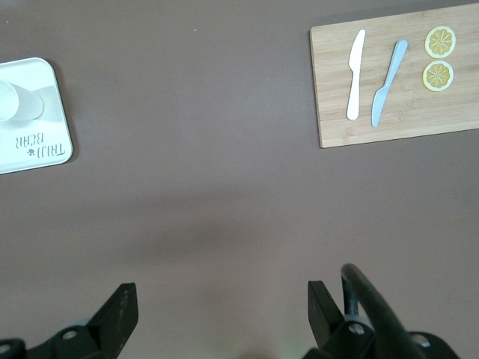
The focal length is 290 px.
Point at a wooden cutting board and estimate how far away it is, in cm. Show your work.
Position in the image: (415, 111)
Endpoints: (392, 15), (407, 137)
Size in pixels = √((407 - 392)² + (137 - 15)²) = 123 px
Physical size ≈ 24.0 cm
Distance from the camera = focal length × physical size / size in pixels = 290 × 24.0 / 123 = 56.6 cm
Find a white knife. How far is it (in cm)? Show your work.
Position in the image: (356, 50)
Endpoints: (351, 119), (358, 32)
Size in pixels = √((358 - 351)² + (119 - 32)²) = 87 px
Physical size ≈ 16.8 cm
Distance from the camera = focal length × physical size / size in pixels = 290 × 16.8 / 87 = 56.0 cm
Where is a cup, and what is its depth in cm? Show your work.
Position in the image: (22, 105)
Endpoints: (21, 87), (21, 120)
Size in pixels = 120 - 87 = 33 px
Physical size ≈ 6.4 cm
Distance from the camera = focal length × physical size / size in pixels = 290 × 6.4 / 33 = 56.2 cm
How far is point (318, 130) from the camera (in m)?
0.60
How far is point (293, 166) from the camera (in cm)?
61.6
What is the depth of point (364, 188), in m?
0.62
